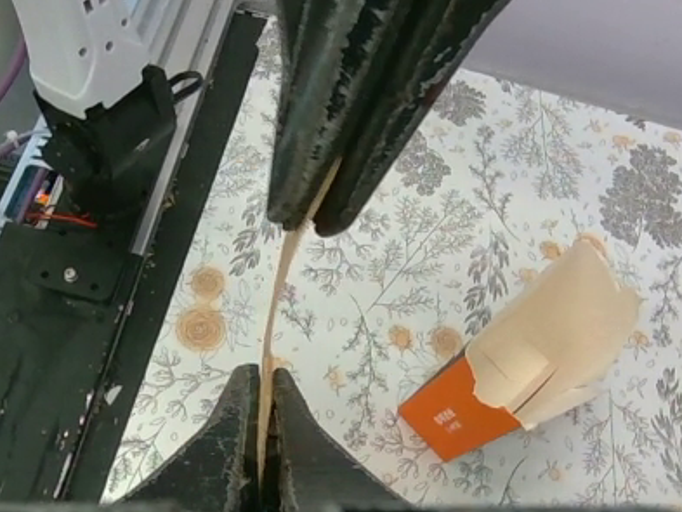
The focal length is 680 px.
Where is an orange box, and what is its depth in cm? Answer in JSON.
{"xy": [530, 367], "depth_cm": 55.4}
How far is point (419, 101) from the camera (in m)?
0.103
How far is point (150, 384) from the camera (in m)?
0.517
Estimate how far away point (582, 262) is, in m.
0.459
